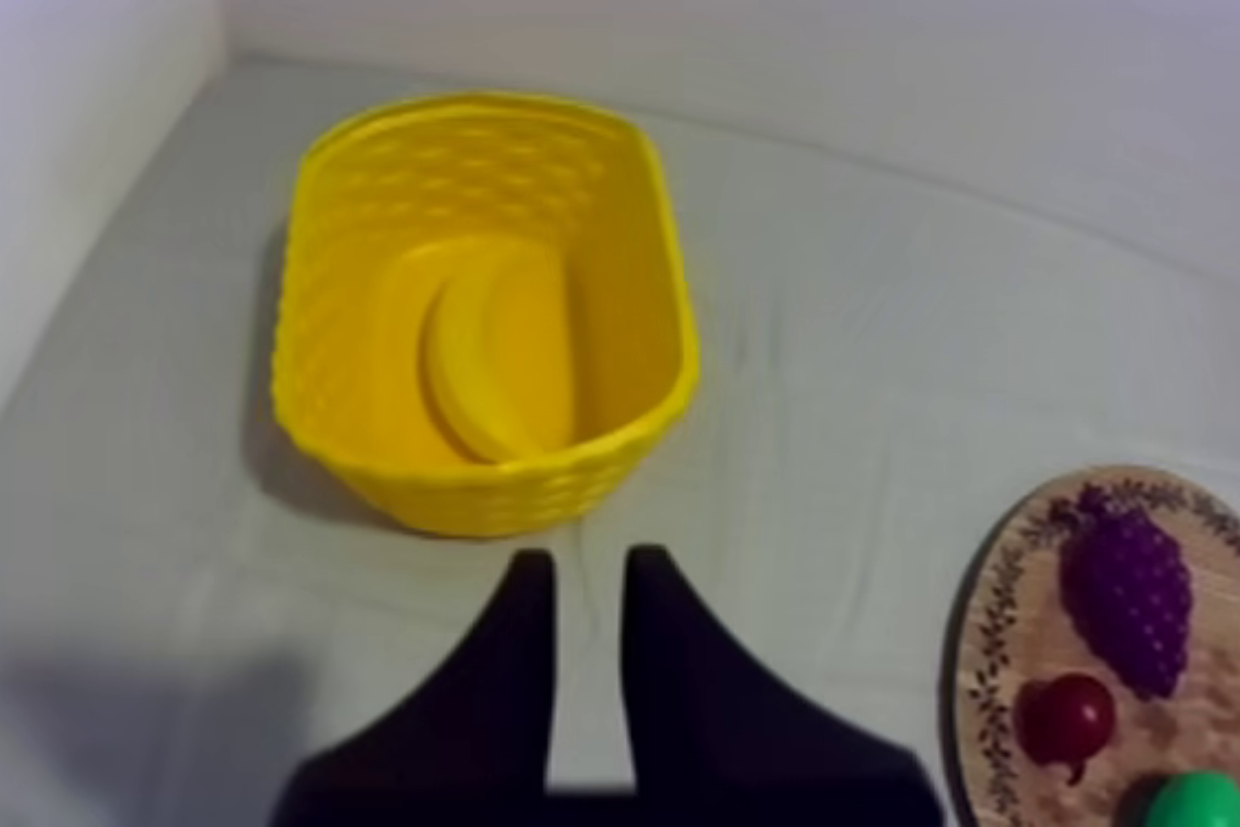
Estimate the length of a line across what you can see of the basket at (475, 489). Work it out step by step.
Actual size ≈ 19.7 cm
Edges: (278, 315), (691, 315)
Size in the image = 691 - 278 = 413 px
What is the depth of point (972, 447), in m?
0.512
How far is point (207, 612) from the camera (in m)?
0.428
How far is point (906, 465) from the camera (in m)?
0.503
